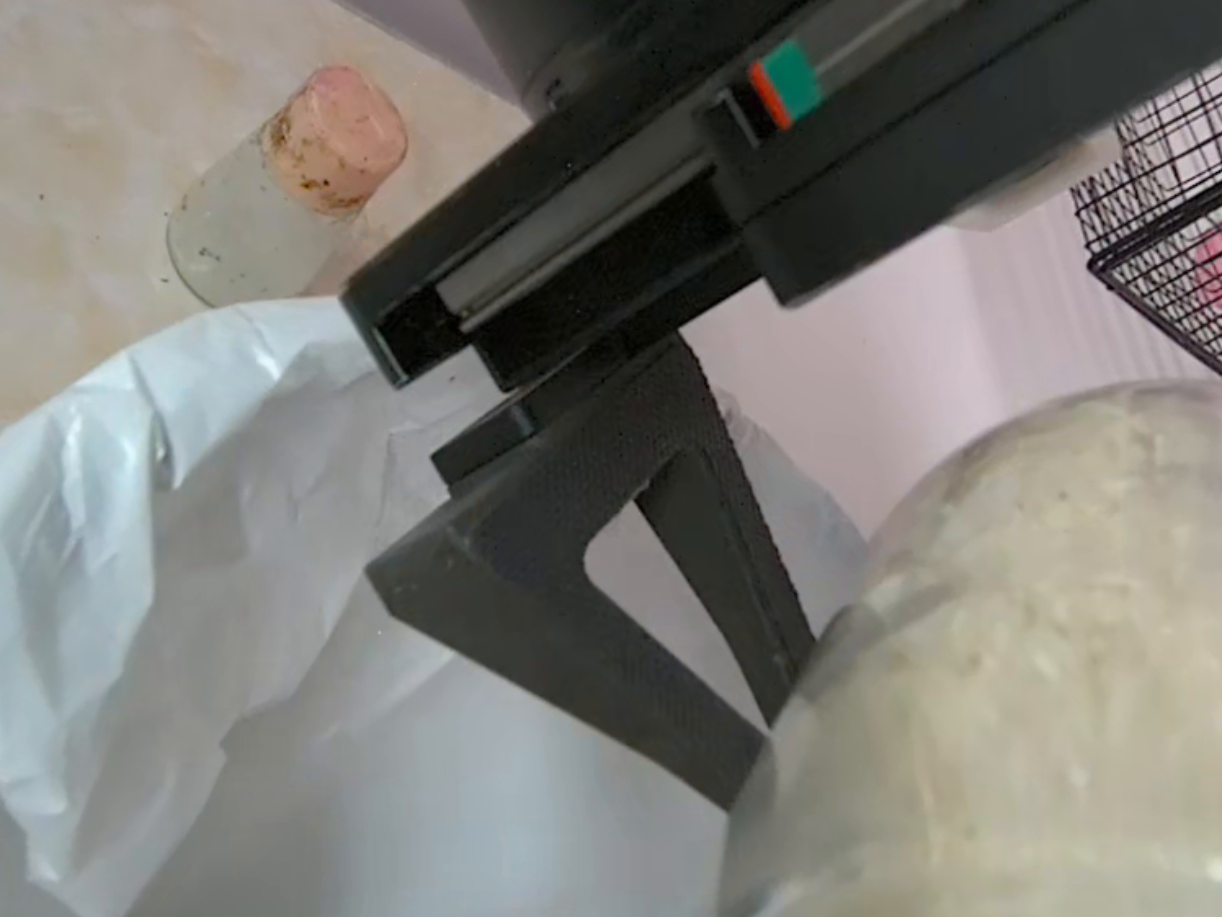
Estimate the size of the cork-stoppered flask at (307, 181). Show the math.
True span ≈ 12.4 cm
Edge pixels: (194, 295), (389, 100)
Span in the image = √((389 - 194)² + (295 - 100)²) = 276 px
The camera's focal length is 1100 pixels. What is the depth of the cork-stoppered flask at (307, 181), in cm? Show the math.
Depth = focal length × true span / span in the image = 1100 × 12.4 / 276 = 49.4 cm
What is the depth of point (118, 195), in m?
0.49
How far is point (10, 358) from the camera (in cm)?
42.2
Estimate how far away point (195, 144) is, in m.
0.53
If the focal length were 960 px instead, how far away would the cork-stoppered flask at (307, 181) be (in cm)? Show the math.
Depth = focal length × true span / span in the image = 960 × 12.4 / 276 = 43.1 cm
